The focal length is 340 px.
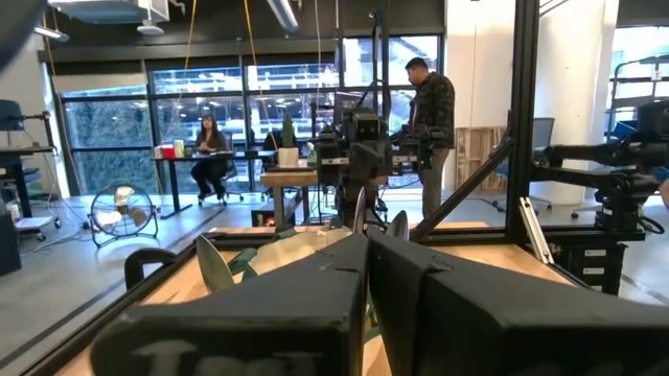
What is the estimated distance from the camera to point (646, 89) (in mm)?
4070

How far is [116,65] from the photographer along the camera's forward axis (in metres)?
4.69

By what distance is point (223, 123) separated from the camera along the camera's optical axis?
4796 mm

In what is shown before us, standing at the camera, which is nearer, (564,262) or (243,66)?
(564,262)

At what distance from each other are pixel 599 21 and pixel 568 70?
558 mm

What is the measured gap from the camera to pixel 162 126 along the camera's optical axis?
4810mm

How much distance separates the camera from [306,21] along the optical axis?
4.60 meters

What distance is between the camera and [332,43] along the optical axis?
15.222 feet

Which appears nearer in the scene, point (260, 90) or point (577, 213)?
point (577, 213)

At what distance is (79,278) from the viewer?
8.750ft

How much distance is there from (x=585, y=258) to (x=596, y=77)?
13.386 feet

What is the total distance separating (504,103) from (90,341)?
5.08 m

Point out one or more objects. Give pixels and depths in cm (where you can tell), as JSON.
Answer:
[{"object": "standing person", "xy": [431, 99]}, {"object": "seated person", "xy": [209, 141], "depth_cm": 423.9}]

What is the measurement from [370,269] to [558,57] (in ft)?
15.85

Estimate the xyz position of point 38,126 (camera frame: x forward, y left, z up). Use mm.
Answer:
(4002, 3569, 773)

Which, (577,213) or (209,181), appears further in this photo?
(209,181)

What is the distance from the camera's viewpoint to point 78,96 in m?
4.73

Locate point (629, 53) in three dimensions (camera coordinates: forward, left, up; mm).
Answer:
(4054, -3546, 1668)
